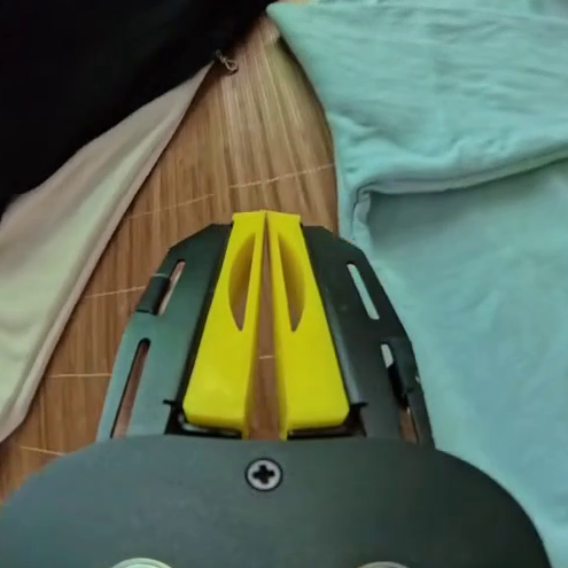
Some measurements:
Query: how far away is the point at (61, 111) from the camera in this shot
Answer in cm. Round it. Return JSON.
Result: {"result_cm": 26}
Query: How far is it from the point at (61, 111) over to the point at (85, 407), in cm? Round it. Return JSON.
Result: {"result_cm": 30}
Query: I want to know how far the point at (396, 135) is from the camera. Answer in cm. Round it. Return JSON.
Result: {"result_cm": 27}
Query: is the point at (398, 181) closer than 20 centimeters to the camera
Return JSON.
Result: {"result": false}
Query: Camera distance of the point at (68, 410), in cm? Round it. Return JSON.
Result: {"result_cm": 26}
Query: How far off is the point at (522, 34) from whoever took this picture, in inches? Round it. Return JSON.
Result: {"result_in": 10}
